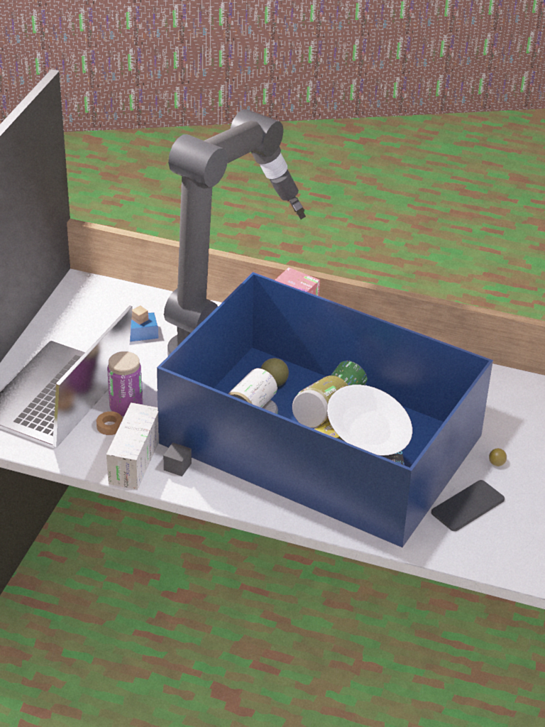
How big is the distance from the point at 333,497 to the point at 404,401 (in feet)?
1.30

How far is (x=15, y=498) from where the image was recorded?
3796mm

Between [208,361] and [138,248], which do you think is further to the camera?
[138,248]

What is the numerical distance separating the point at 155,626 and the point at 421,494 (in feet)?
3.28

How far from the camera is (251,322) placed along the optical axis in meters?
3.52

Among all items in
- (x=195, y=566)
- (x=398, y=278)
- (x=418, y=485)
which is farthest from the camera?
(x=398, y=278)

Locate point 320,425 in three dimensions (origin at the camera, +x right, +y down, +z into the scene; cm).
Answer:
(10.1, 13.1, 316.7)

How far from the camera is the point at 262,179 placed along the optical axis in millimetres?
5362

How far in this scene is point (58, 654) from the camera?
3700mm

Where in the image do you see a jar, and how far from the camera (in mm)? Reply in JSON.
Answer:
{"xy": [316, 401], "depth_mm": 3137}

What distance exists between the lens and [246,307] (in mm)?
3465

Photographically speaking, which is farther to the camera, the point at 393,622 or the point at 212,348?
the point at 393,622

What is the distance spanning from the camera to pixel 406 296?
3.52m

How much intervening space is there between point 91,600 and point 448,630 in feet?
2.99

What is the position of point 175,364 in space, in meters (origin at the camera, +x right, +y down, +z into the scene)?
(-0.209, 0.002, 3.236)

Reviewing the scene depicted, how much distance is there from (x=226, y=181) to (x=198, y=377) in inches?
82.57

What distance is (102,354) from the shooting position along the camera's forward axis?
331.9 cm

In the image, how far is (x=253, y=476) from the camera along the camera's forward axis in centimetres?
320.9
